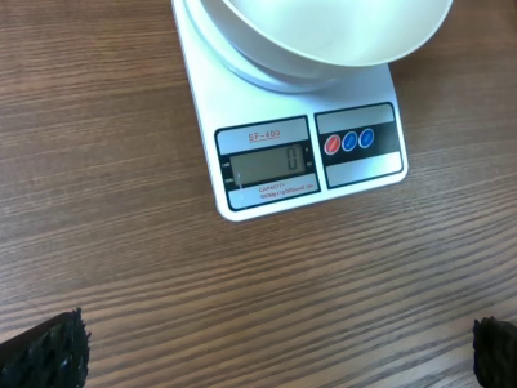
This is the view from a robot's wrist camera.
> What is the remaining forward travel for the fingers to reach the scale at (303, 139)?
About 209 mm along the axis.
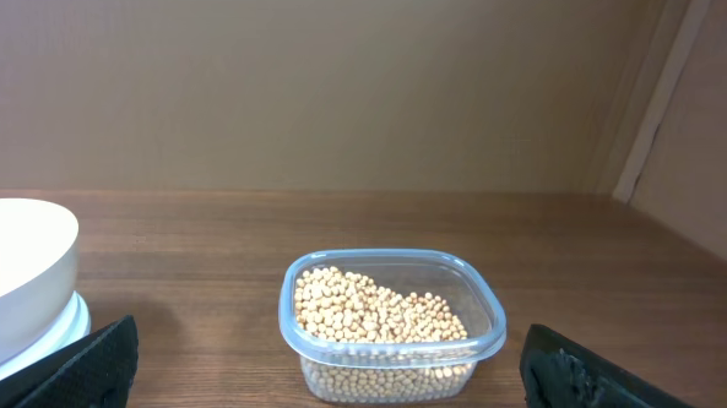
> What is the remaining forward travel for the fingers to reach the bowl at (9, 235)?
About 220 mm along the axis.
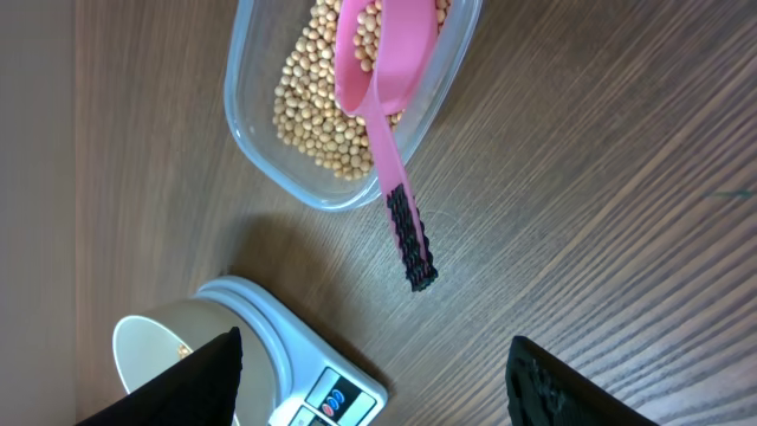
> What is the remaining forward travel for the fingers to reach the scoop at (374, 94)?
About 104 mm along the axis.
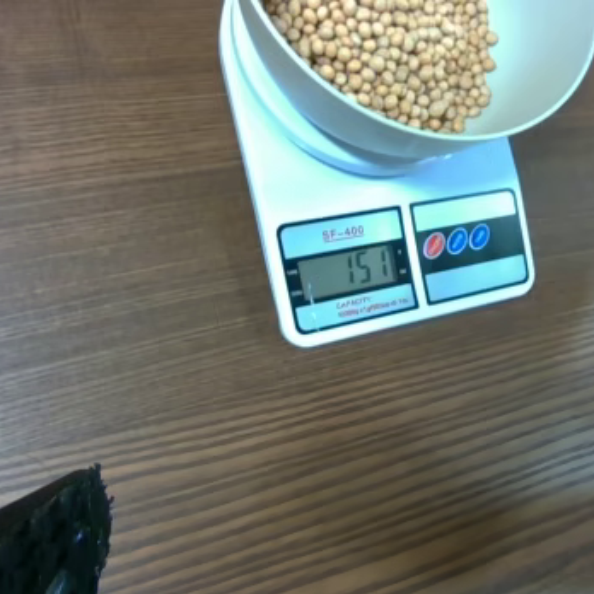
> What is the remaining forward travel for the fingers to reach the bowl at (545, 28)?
About 238 mm along the axis.
